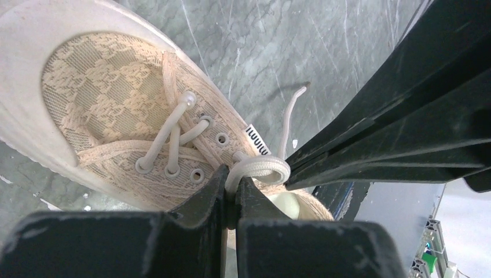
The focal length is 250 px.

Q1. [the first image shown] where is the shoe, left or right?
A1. Left.

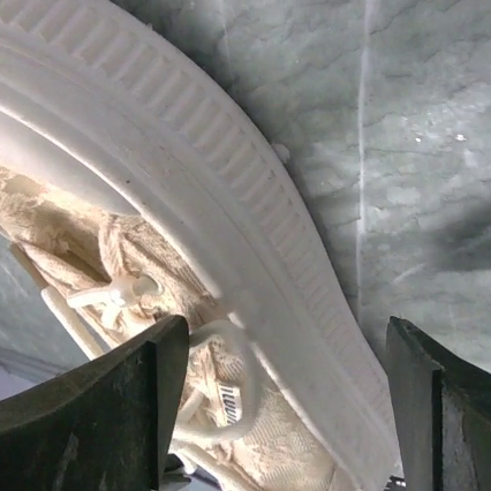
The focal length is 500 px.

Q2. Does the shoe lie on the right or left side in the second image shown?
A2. Left.

